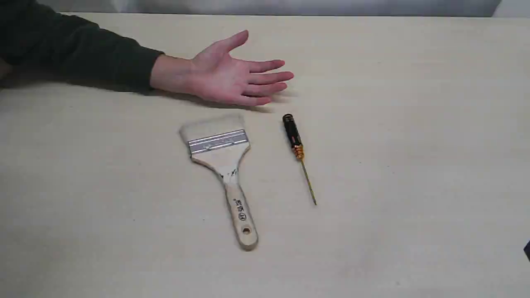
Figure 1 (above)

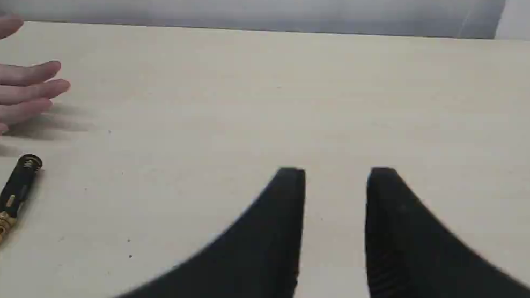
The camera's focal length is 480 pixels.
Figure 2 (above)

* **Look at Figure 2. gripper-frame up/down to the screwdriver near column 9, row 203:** down: 12.8 centimeters
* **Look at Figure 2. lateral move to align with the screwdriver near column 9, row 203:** left: 23.2 centimeters
